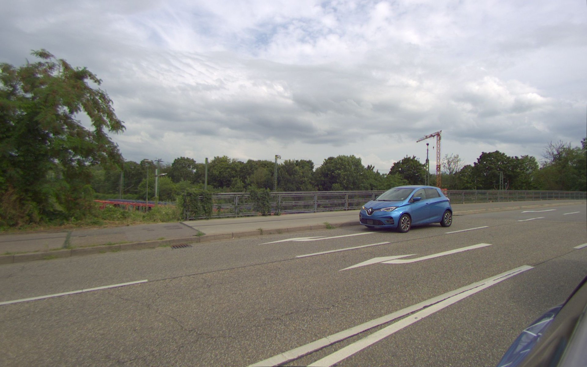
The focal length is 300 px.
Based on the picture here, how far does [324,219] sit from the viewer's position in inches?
476

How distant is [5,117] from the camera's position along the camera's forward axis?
31.5 feet

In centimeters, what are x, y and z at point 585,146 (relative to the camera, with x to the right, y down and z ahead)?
(5727, -621, 5870)

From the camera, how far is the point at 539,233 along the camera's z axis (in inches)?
370

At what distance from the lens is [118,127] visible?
1020 centimetres

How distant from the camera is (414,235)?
9.19 m

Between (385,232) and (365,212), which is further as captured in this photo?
(365,212)

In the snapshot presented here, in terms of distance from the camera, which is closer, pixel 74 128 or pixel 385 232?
pixel 385 232

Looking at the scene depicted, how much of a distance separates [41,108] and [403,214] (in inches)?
451

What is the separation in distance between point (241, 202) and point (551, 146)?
2642 inches

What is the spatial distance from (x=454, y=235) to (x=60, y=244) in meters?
10.8

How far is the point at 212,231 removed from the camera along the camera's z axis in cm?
937

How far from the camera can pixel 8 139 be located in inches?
358

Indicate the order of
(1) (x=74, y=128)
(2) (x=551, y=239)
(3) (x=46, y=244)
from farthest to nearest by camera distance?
(1) (x=74, y=128)
(2) (x=551, y=239)
(3) (x=46, y=244)

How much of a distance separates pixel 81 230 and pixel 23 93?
192 inches

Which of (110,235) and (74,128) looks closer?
(110,235)

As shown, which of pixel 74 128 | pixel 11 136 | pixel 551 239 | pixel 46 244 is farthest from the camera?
pixel 74 128

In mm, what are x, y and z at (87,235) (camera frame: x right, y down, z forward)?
(-5780, 1512, 8684)

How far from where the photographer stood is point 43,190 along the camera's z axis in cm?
973

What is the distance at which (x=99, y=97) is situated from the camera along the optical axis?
31.2ft

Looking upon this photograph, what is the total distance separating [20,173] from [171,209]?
5.73 meters

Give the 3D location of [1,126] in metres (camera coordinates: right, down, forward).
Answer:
(-9.14, -1.63, 9.64)

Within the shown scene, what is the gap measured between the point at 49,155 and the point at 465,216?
17.1 meters
